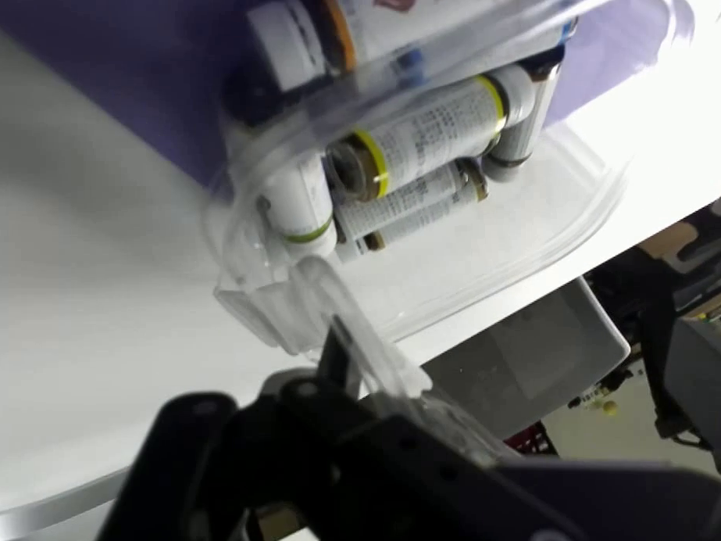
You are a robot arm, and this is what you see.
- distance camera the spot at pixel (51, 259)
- 22.2 cm.
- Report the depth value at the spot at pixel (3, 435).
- 33.2 cm.
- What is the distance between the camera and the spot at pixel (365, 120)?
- 18.0 cm.
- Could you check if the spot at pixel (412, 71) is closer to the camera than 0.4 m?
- Yes.
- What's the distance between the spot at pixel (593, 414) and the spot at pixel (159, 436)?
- 349.0 cm.
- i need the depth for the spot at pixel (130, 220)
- 21.9 cm.
